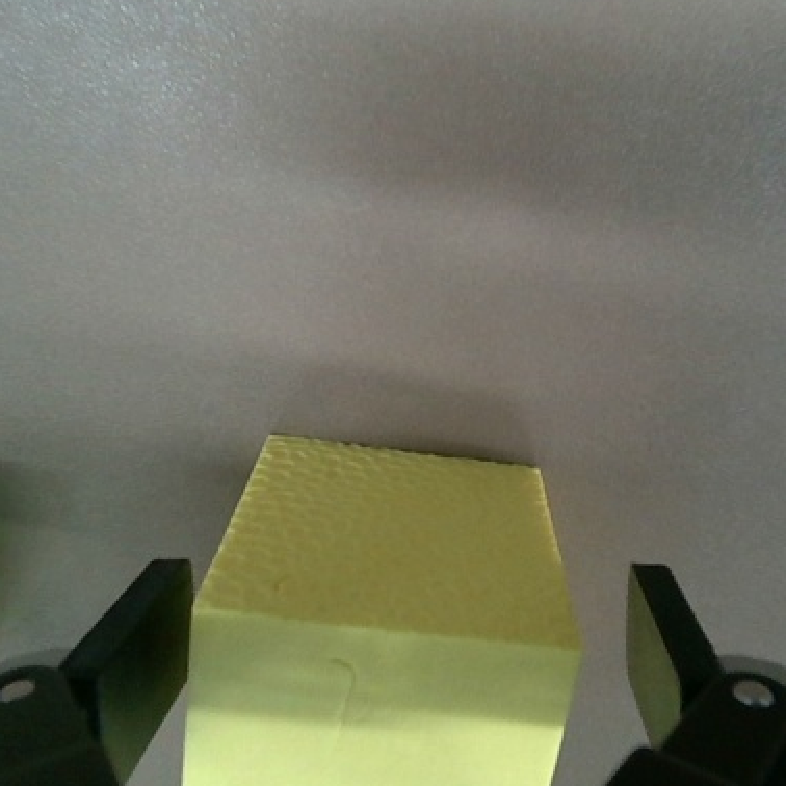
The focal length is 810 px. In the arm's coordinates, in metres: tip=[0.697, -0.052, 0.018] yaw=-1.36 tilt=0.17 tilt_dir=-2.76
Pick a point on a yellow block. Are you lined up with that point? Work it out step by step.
Yellow block: at (381, 622)
Spot straight below the gripper: (409, 615)
Offset right in the image ~ -0.002 m
Offset up in the image ~ 0.023 m
Image right, in the arm's axes = (cos(yaw), sin(yaw)) = (cos(-1.36), sin(-1.36)) = (0.209, -0.978)
Image up, in the arm's axes = (-sin(yaw), cos(yaw)) = (0.978, 0.209)
Move = offset right * image right + offset up * image up = -0.002 * (0.209, -0.978) + 0.023 * (0.978, 0.209) = (0.022, 0.007) m
Goal = tip + move = (0.697, -0.052) + (0.022, 0.007) = (0.719, -0.045) m
Length of the move = sqrt(0.022**2 + 0.007**2) = 0.023 m
Lined up (within 0.02 m)? 0.023 >= 0.02, so no
